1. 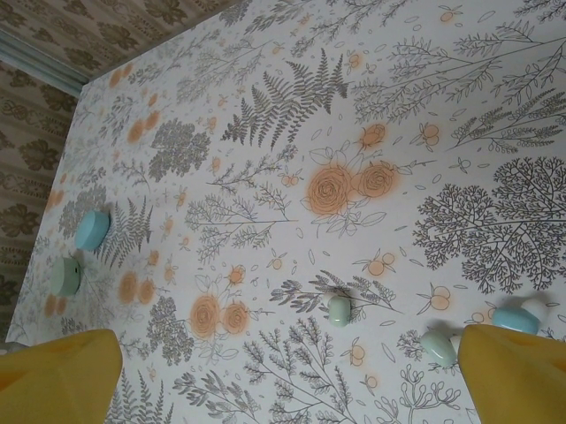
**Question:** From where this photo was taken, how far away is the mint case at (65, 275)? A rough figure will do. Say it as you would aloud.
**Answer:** Forty-nine centimetres

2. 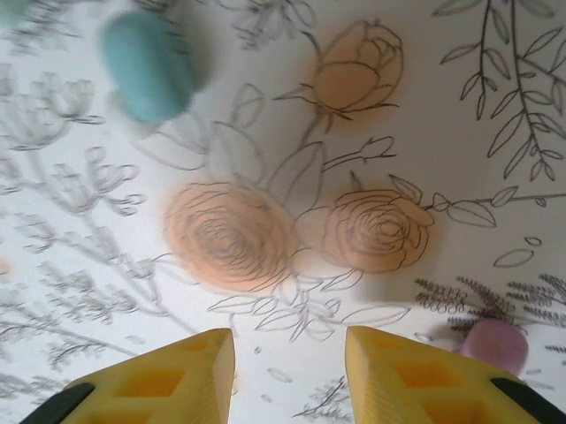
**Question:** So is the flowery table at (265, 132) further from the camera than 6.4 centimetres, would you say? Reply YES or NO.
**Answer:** YES

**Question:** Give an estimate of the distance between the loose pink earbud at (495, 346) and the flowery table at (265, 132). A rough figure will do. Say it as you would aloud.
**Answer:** Eight centimetres

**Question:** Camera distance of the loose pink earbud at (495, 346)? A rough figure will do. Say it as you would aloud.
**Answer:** Nine centimetres

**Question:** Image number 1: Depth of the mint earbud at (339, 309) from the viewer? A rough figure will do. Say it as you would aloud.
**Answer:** Twenty-five centimetres

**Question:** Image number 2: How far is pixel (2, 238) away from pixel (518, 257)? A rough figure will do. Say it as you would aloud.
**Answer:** Sixteen centimetres

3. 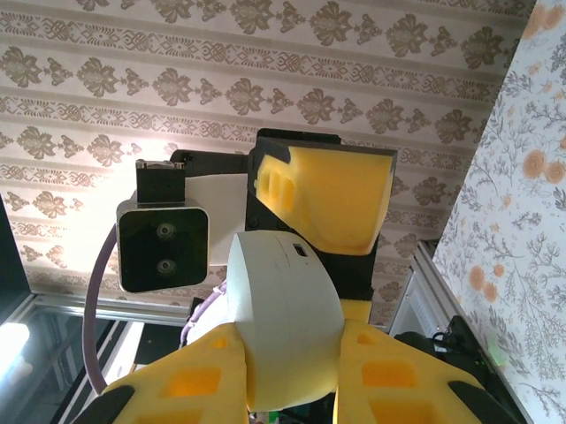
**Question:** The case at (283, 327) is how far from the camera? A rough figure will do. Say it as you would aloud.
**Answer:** Eight centimetres

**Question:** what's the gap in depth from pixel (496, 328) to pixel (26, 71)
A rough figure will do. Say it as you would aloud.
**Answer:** Eleven centimetres

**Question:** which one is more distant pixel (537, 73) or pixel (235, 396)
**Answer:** Pixel (537, 73)

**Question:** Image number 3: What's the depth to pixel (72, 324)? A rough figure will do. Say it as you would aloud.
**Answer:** Three hundred forty-eight centimetres

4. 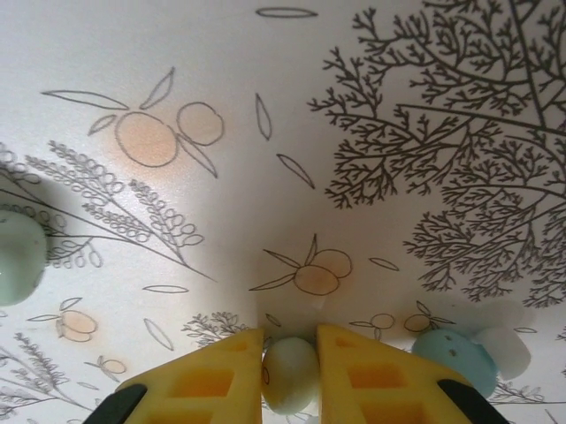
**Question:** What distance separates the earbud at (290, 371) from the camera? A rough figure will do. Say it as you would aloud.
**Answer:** Eight centimetres

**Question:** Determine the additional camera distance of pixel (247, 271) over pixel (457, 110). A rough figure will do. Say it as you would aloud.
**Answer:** Two centimetres

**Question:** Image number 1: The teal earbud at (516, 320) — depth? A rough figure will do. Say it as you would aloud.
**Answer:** Nineteen centimetres

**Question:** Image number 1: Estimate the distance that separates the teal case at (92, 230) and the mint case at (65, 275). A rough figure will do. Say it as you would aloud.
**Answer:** Eight centimetres

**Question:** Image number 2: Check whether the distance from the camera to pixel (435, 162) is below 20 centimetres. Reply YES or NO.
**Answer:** YES

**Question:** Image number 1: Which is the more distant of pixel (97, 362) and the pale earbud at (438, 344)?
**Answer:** The pale earbud at (438, 344)

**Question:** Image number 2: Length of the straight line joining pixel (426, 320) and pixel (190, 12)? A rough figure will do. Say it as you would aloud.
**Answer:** Ten centimetres

